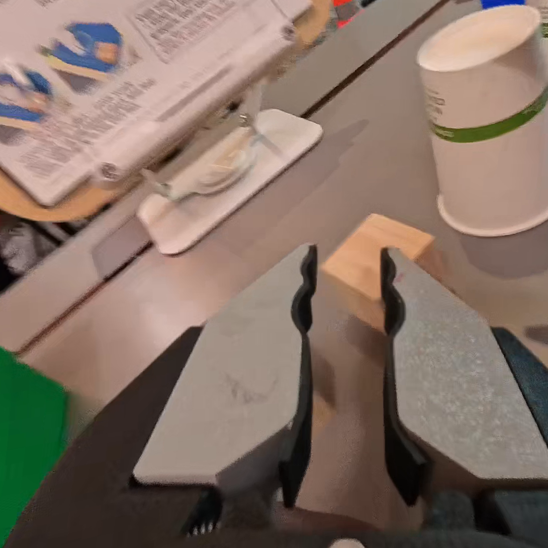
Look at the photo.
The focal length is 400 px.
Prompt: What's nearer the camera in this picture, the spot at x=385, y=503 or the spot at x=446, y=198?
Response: Pretty sure it's the spot at x=385, y=503.

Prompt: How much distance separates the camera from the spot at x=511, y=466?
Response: Estimated at 58 millimetres.

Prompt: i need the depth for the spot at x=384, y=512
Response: Its depth is about 185 millimetres.

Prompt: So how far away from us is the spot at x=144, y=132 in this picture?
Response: That's 351 millimetres.

